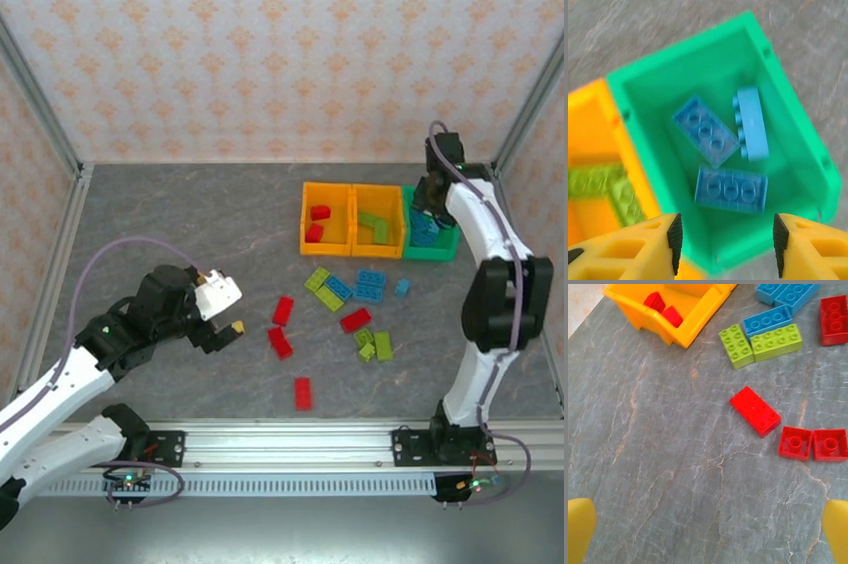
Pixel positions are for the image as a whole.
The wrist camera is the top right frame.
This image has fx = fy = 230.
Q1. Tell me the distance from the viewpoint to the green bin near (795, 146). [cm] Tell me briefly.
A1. The green bin near (795, 146) lies at roughly 17.8 cm from the camera.

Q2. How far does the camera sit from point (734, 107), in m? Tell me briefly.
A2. Point (734, 107) is at a depth of 0.210 m.

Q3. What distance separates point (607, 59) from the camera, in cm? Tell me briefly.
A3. In camera coordinates, point (607, 59) has a depth of 26.2 cm.

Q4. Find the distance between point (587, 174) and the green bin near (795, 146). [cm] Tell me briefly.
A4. The vector from point (587, 174) to the green bin near (795, 146) has a length of 20.2 cm.

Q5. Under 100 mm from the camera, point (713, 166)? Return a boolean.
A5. false

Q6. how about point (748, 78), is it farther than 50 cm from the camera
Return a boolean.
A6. false

